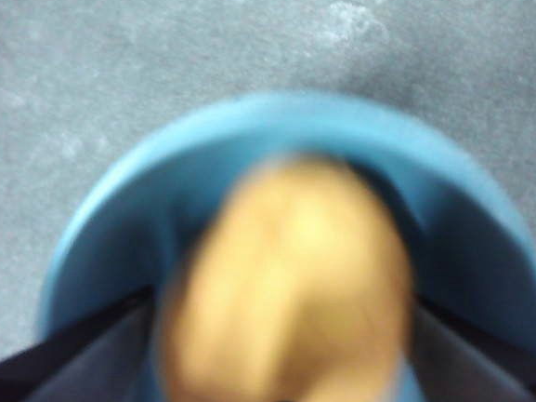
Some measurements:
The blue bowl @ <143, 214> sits 5 cm from the gripper's fingertips.
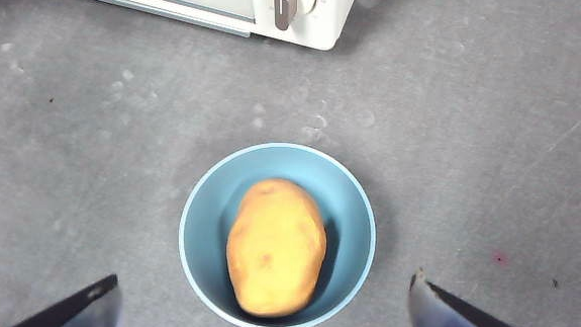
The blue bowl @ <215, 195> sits 18 cm from the gripper's fingertips.
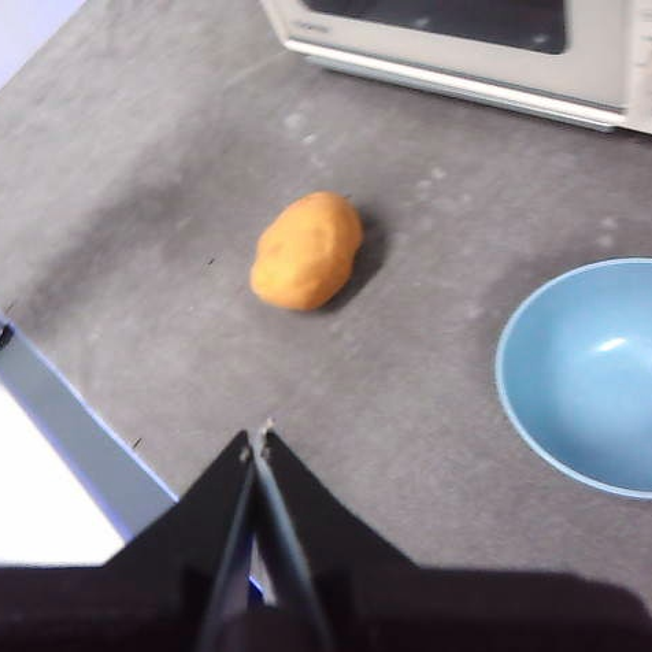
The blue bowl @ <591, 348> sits 29 cm from the gripper's fingertips.
